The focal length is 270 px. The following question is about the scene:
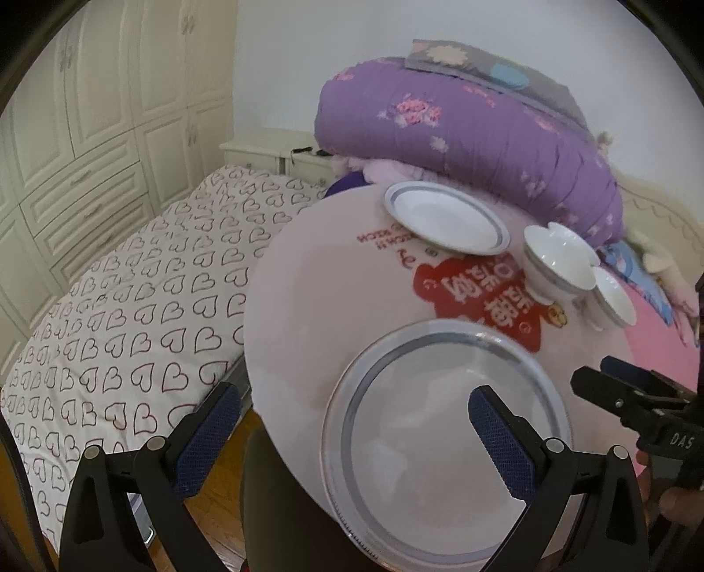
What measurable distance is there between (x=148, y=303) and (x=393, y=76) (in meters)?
1.177

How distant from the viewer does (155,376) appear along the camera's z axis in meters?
0.663

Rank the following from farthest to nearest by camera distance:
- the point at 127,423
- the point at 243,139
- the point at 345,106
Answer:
the point at 243,139
the point at 345,106
the point at 127,423

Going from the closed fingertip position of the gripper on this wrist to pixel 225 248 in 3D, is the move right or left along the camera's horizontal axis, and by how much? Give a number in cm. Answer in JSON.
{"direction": "left", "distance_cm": 51.6}

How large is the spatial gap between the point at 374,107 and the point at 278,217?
2.166 ft

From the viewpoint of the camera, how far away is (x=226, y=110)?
1432 mm

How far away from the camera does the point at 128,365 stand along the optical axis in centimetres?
65.2

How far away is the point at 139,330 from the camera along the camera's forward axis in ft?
2.431

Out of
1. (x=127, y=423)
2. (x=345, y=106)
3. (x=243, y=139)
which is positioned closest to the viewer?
(x=127, y=423)

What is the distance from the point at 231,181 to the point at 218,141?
53.5 cm

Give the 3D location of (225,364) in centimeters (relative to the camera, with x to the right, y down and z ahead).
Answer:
(-36.2, 18.1, 73.2)

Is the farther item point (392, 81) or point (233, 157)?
point (233, 157)

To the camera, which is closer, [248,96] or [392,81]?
[392,81]

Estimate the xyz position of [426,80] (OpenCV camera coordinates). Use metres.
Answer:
(0.249, -0.747, 0.710)

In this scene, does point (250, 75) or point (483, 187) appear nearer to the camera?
point (483, 187)

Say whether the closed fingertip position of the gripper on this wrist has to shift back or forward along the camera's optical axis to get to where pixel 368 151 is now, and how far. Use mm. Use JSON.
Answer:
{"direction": "forward", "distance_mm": 672}

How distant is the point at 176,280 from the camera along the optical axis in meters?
0.904

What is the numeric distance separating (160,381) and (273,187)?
1.061 metres

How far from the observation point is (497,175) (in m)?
0.711

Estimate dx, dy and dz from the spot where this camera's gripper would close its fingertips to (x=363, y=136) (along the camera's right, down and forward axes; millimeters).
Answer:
(34, -551, 642)

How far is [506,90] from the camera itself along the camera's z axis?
0.722m

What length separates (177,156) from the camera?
1.296 metres

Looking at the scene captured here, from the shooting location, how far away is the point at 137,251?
0.986 meters

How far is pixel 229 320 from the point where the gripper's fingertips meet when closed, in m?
0.819

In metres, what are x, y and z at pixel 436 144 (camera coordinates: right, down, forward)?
(0.249, -0.466, 0.720)

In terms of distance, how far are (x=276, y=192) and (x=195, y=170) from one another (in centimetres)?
73.6

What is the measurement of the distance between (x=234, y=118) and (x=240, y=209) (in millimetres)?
911
